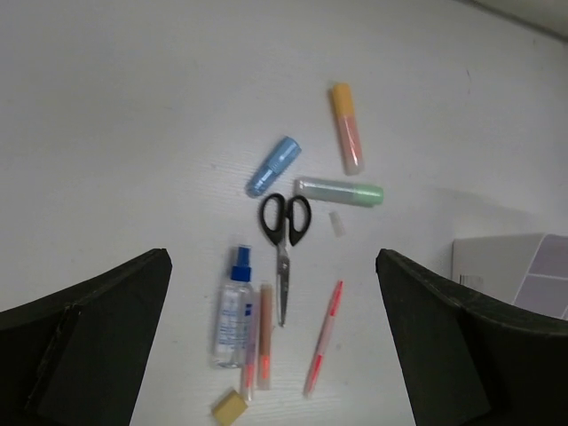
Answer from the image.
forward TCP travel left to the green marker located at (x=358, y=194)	22 centimeters
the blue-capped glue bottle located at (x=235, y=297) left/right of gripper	Left
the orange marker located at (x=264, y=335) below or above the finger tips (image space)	Below
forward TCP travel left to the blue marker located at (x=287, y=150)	24 centimeters
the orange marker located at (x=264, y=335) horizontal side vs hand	Left
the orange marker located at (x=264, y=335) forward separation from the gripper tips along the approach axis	7 centimeters
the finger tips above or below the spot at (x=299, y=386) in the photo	Above
